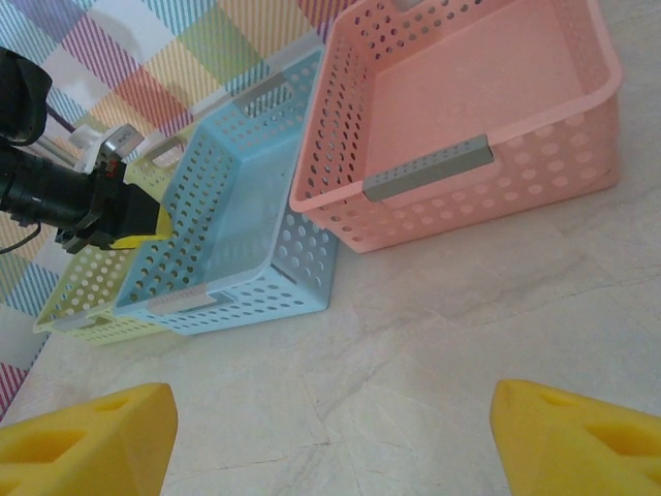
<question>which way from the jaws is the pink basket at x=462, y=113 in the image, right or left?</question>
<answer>right</answer>
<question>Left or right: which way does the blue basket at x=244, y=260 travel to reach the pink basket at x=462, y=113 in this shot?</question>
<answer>right</answer>
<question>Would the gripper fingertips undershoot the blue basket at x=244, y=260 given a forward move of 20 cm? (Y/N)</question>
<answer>Y</answer>
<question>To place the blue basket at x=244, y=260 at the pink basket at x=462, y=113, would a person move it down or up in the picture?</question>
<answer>up</answer>
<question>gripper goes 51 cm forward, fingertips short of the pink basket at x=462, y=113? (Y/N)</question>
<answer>N</answer>
